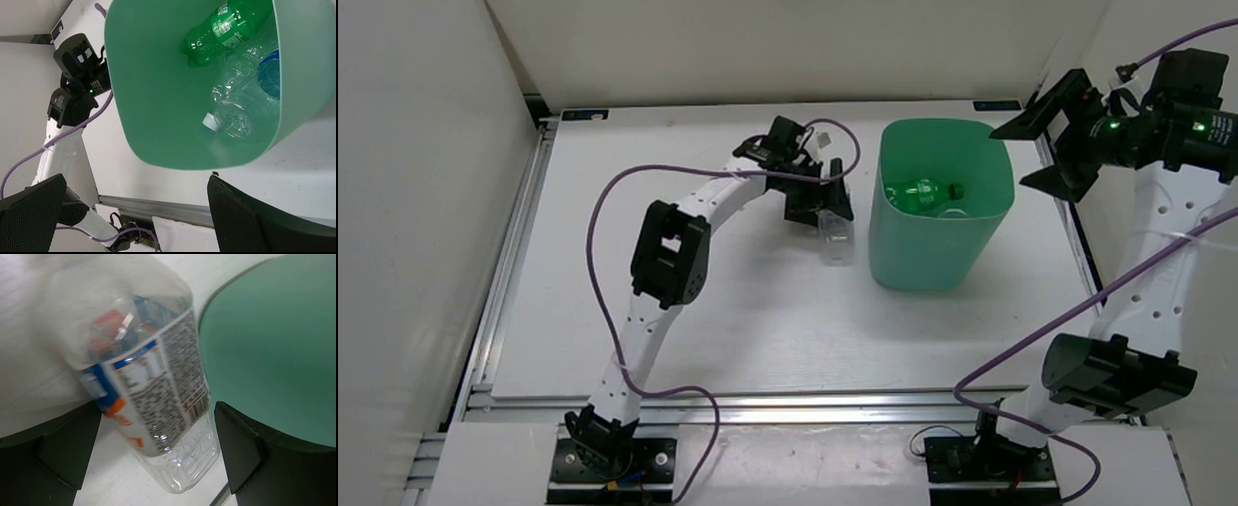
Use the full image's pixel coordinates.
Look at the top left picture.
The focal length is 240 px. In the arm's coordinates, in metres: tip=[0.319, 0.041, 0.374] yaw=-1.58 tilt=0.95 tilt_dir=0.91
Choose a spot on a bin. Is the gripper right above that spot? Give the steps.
Bin: pixel (161, 116)
Spot straight below the gripper: (313, 105)
Gap right in the picture ≈ -0.143 m
Gap up in the picture ≈ -0.013 m
Picture right, in the arm's axes = (cos(yaw), sin(yaw)) = (cos(-1.58), sin(-1.58)) = (-0.009, -1.000)
Picture up, in the arm's axes = (-sin(yaw), cos(yaw)) = (1.000, -0.009)
Move = gap right × picture right + gap up × picture up = -0.143 × (-0.009, -1.000) + (-0.013) × (1.000, -0.009) = (-0.012, 0.143) m
Target = tip + move = (0.319, 0.041) + (-0.012, 0.143) = (0.307, 0.184) m
Length of the move = √((-0.012)² + 0.143²) = 0.144 m
Lined up (within 0.02 m)? 0.144 ≥ 0.02, so no
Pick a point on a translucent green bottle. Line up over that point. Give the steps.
Translucent green bottle: pixel (226, 27)
Spot straight below the gripper: (313, 105)
Gap right in the picture ≈ -0.089 m
Gap up in the picture ≈ 0.107 m
Picture right, in the arm's axes = (cos(yaw), sin(yaw)) = (cos(-1.58), sin(-1.58)) = (-0.009, -1.000)
Picture up, in the arm's axes = (-sin(yaw), cos(yaw)) = (1.000, -0.009)
Move = gap right × picture right + gap up × picture up = -0.089 × (-0.009, -1.000) + 0.107 × (1.000, -0.009) = (0.108, 0.088) m
Target = tip + move = (0.319, 0.041) + (0.108, 0.088) = (0.427, 0.129) m
Length of the move = √(0.108² + 0.088²) = 0.139 m
Lined up to begin with (within 0.02 m)? 0.139 ≥ 0.02, so no
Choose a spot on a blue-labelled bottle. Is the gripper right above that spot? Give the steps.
Blue-labelled bottle: pixel (268, 73)
Spot straight below the gripper: (313, 105)
Gap right in the picture ≈ -0.041 m
Gap up in the picture ≈ 0.049 m
Picture right, in the arm's axes = (cos(yaw), sin(yaw)) = (cos(-1.58), sin(-1.58)) = (-0.009, -1.000)
Picture up, in the arm's axes = (-sin(yaw), cos(yaw)) = (1.000, -0.009)
Move = gap right × picture right + gap up × picture up = -0.041 × (-0.009, -1.000) + 0.049 × (1.000, -0.009) = (0.049, 0.041) m
Target = tip + move = (0.319, 0.041) + (0.049, 0.041) = (0.368, 0.082) m
Length of the move = √(0.049² + 0.041²) = 0.064 m
Lined up (within 0.02 m)? 0.064 ≥ 0.02, so no
